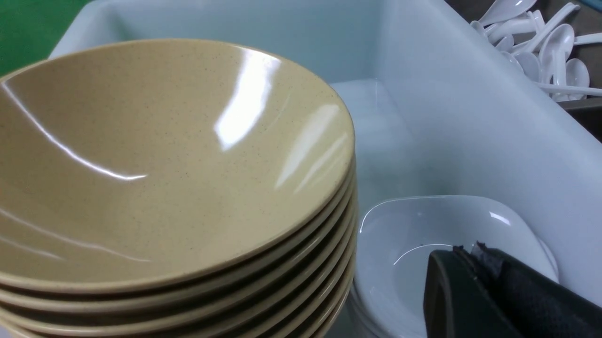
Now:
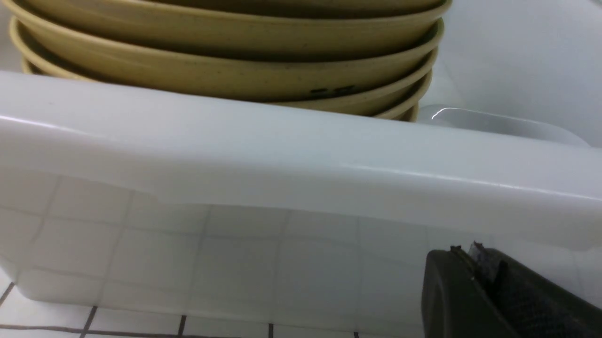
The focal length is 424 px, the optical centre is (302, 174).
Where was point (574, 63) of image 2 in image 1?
[484, 117]
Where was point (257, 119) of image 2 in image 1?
out of view
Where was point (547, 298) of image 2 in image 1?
on the gripper
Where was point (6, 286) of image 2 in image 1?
out of view
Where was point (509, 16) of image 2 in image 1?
[427, 60]
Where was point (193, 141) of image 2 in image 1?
out of view
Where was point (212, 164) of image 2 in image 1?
out of view
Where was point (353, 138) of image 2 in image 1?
out of view
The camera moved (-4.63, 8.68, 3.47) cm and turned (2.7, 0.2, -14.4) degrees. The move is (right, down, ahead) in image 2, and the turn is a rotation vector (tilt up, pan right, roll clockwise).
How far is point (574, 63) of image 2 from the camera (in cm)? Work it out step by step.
Match in image 1: (484, 117)
Lens distortion: small
Without the rotation = (484, 117) rotated by (-2.7, -0.2, 14.4) degrees = (488, 184)
Disparity in y = 184 - 63 = 121 px
Pixels from centre = 184 - 174 = 10 px
Depth = (focal length · move down - pixels from centre · move ahead) / disparity = (424 · 8.68 - 10 · 3.47) / 121 = (3680.32 - 34.7) / 121 = 3645.62 / 121 = 30.1 cm
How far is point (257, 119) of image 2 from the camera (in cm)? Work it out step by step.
Match in image 1: out of view, so can't triangulate
Depth by eye ≈ 10.1 cm
